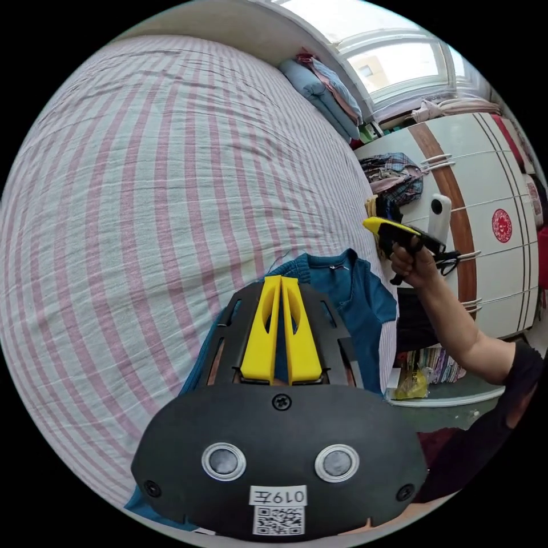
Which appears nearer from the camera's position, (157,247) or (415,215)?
(157,247)

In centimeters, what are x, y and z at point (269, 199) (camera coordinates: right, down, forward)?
(-1.3, -13.3, 25.7)

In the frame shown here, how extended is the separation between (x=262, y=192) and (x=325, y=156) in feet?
1.44

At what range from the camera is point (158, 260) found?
139 mm

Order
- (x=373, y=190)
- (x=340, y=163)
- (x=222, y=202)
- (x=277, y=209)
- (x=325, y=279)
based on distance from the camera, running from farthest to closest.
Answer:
(x=373, y=190), (x=340, y=163), (x=325, y=279), (x=277, y=209), (x=222, y=202)

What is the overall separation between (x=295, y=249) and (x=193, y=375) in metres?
0.25

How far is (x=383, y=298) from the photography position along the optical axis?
70.2 centimetres

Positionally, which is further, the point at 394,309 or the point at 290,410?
the point at 394,309

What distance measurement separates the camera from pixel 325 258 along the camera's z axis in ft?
1.08

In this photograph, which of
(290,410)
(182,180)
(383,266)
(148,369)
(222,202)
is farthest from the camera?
(383,266)

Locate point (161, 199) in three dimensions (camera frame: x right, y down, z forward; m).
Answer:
(-0.129, -0.087, 0.141)

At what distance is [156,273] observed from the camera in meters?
0.14

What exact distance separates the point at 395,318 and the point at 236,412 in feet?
3.96

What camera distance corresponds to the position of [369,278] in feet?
1.74

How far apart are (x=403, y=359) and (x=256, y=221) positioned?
2950 millimetres

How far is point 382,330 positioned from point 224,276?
805 millimetres

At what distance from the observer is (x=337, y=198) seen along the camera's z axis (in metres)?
0.47

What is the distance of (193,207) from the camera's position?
169mm

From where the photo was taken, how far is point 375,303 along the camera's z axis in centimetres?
59.1

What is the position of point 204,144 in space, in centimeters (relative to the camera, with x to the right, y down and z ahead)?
(-10.8, -19.8, 17.6)

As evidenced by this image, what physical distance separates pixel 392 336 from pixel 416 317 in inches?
40.21

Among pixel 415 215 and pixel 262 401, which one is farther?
pixel 415 215

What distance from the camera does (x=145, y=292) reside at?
0.412 feet
